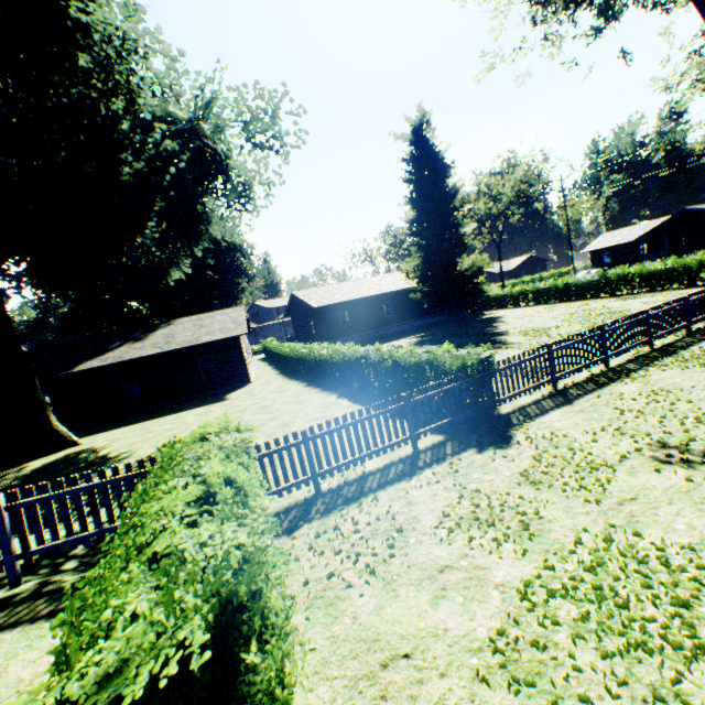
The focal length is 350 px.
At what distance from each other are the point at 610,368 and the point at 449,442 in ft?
21.9

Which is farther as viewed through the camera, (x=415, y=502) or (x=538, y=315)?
(x=538, y=315)

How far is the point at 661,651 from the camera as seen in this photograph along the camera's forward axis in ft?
10.3

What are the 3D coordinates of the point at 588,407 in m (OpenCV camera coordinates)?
(5.81, 1.34, 8.67)

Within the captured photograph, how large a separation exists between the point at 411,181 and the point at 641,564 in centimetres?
3532

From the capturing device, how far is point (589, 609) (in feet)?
12.1

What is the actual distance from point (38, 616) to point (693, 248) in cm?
6698

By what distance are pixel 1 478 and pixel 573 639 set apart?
782 inches

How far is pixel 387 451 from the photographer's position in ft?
26.9

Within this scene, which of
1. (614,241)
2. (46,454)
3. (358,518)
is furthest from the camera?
(614,241)

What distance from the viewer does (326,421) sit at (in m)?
7.59

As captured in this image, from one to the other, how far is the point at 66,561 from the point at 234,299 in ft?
151

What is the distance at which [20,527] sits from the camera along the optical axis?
557 centimetres

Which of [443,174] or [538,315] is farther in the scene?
[443,174]

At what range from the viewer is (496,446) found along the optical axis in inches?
301

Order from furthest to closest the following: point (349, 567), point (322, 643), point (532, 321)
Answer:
point (532, 321) > point (349, 567) > point (322, 643)

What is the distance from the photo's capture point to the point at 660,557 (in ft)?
13.4

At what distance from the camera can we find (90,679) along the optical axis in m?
1.83

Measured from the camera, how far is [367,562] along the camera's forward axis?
5094 mm

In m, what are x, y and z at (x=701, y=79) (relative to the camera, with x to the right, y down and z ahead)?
(33.32, -26.06, 33.69)

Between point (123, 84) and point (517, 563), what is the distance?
1702 cm

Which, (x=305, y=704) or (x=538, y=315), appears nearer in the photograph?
(x=305, y=704)

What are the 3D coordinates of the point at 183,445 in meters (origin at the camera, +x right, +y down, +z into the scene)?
(-2.62, 1.44, 5.47)
